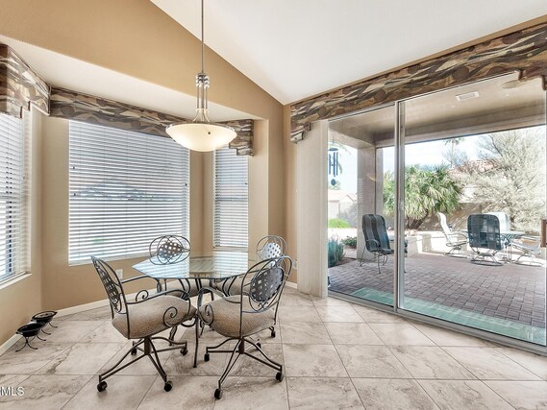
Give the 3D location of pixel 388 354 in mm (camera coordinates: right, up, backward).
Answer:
(990, -1295, -2232)

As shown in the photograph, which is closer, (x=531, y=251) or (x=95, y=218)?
(x=531, y=251)

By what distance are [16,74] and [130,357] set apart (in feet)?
8.52

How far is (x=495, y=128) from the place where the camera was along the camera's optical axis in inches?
102

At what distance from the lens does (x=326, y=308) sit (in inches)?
126

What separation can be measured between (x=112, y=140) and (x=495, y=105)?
4.34 m

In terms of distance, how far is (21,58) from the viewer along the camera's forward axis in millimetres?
2128

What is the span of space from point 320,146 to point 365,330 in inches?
91.7

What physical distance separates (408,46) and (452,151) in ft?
3.88

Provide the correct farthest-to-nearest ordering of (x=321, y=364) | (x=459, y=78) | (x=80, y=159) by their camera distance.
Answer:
(x=80, y=159)
(x=459, y=78)
(x=321, y=364)

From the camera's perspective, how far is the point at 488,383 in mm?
1901

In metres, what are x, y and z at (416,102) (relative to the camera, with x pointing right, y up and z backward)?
(1.61, 1.16, -2.93)

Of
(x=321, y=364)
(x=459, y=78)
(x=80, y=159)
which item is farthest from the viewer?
(x=80, y=159)

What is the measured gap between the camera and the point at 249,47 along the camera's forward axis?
9.89 ft

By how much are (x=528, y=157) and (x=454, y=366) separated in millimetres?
1960

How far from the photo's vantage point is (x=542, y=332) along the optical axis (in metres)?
2.37

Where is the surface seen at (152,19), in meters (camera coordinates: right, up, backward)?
(-1.31, 1.99, -2.66)

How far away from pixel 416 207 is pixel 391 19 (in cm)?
194

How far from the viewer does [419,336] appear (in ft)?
8.44

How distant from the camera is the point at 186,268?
226cm

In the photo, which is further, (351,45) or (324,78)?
(324,78)

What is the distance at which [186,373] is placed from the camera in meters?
1.90

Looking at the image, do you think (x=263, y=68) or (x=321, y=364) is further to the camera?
(x=263, y=68)
